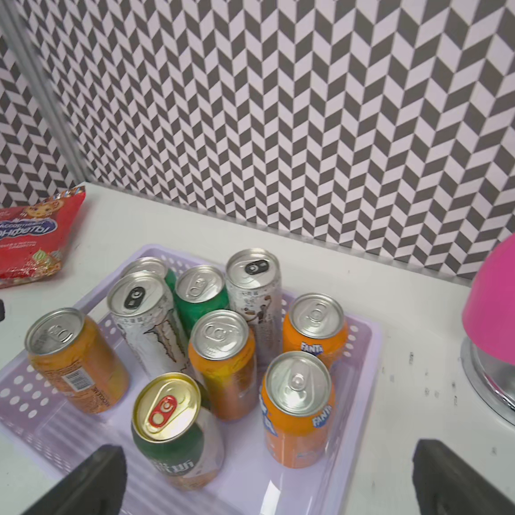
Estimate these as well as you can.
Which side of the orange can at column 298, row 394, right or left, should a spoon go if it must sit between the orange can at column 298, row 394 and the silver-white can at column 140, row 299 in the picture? left
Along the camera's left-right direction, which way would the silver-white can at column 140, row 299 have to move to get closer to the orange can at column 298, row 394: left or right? right
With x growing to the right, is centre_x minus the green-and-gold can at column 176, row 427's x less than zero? no
